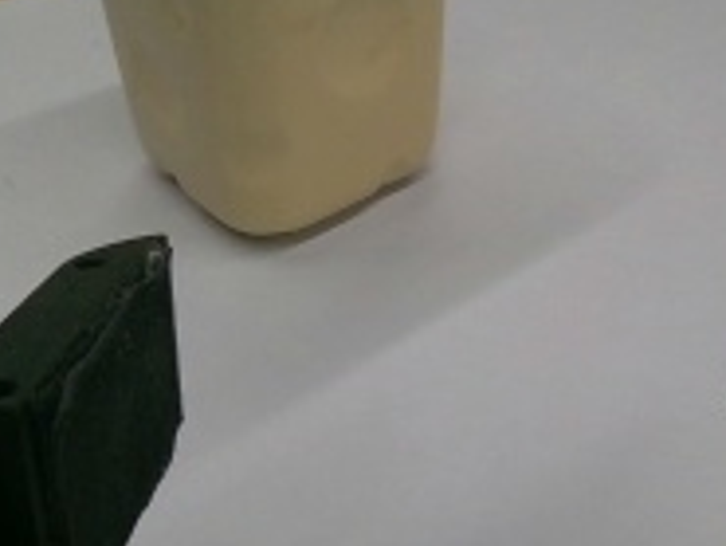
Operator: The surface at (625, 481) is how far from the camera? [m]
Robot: approx. 0.203 m
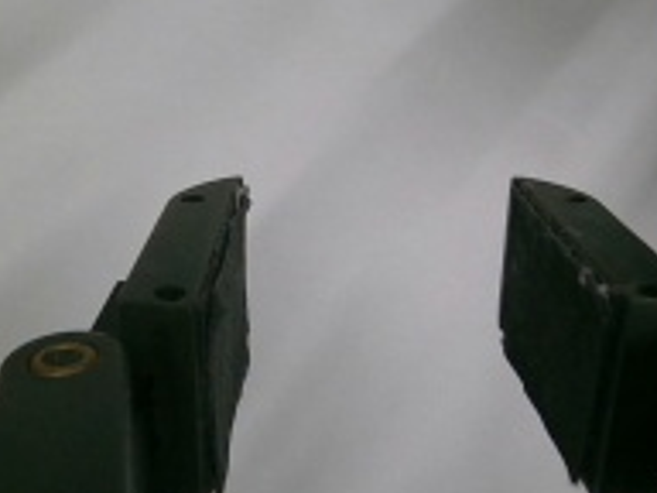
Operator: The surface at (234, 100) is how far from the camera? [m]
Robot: approx. 0.175 m
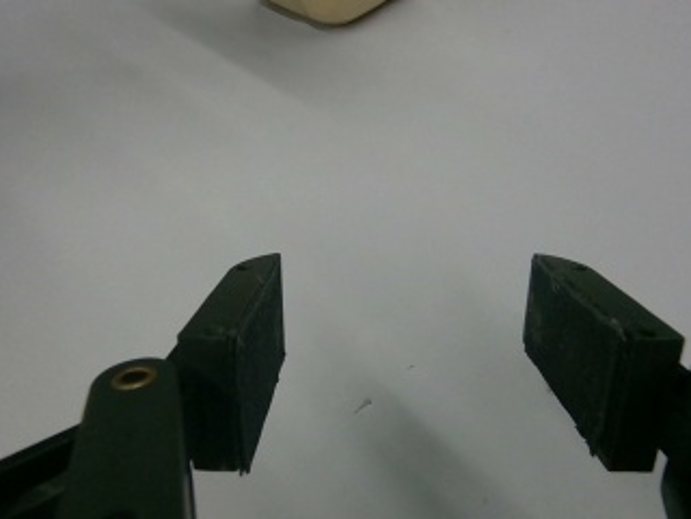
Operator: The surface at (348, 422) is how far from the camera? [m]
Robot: approx. 0.139 m
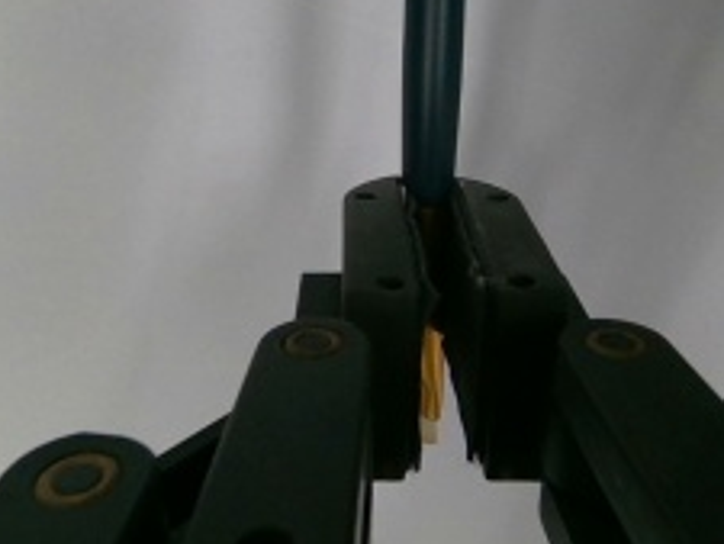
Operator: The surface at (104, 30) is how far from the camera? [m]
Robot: approx. 0.130 m
